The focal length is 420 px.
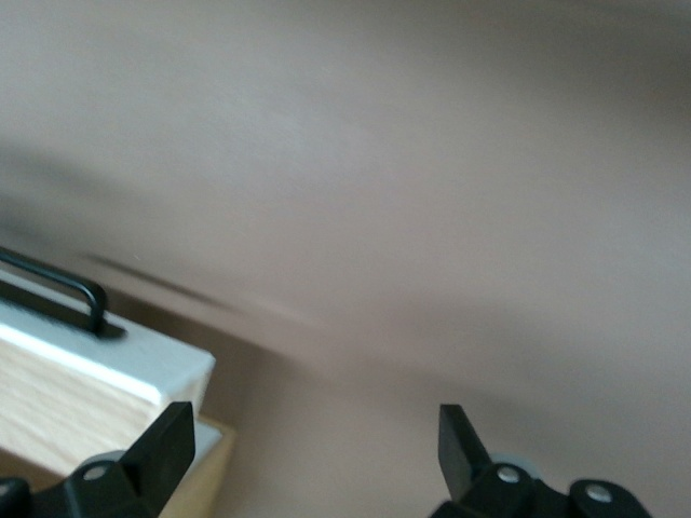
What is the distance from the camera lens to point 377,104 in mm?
411

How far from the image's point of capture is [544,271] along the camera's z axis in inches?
15.87

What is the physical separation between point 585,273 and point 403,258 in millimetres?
174

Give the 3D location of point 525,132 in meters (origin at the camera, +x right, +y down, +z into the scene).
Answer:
(0.168, -0.122, 0.393)

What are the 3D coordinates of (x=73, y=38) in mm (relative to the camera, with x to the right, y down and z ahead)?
(-301, -244, 454)

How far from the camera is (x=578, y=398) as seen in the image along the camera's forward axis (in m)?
0.410

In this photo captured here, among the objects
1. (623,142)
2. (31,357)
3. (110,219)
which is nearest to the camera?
(31,357)

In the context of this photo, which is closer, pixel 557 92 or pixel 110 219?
pixel 557 92

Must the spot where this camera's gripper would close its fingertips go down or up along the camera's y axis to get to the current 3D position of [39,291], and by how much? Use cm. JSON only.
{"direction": "up", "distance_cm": 3.5}

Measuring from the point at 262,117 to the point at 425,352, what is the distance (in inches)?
11.61

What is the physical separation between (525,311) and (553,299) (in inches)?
1.13

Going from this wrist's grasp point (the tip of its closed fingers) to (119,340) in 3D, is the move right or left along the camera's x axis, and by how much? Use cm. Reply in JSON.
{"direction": "left", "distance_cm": 16.4}

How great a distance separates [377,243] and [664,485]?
0.367m

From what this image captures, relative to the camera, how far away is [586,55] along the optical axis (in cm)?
37.9

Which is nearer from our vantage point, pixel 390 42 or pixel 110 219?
pixel 390 42

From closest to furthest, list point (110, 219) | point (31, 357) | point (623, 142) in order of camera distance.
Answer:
1. point (31, 357)
2. point (623, 142)
3. point (110, 219)

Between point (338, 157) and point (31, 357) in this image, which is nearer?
point (31, 357)

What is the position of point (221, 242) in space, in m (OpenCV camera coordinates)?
(-0.136, -0.020, 0.451)

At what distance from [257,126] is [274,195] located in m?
0.073

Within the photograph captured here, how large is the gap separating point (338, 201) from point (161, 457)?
329 millimetres

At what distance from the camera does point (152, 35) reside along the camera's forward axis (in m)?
0.439

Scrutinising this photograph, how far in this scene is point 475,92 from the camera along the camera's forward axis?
1.300ft

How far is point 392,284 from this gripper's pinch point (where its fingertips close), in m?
0.271

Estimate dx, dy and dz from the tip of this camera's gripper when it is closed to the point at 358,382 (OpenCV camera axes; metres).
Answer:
(0.022, 0.070, 0.279)

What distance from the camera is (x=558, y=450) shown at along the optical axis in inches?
16.45

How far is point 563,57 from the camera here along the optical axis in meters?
0.382

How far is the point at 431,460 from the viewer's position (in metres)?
0.439
